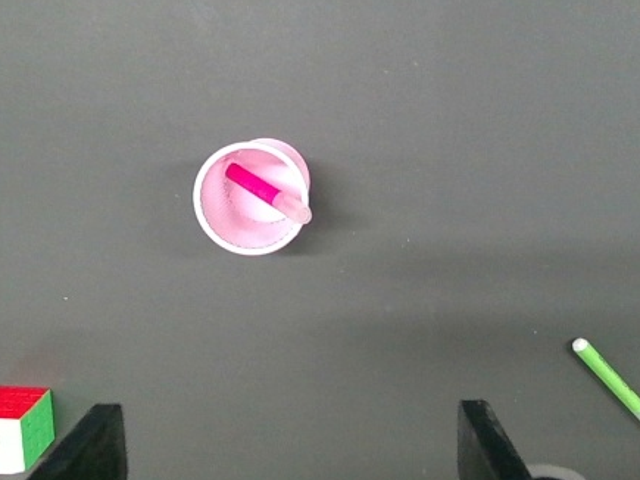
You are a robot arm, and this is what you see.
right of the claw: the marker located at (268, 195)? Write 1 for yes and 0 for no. 0
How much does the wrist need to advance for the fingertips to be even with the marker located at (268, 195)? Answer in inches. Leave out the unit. 12.3
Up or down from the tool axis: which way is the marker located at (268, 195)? up
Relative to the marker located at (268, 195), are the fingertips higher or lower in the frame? lower
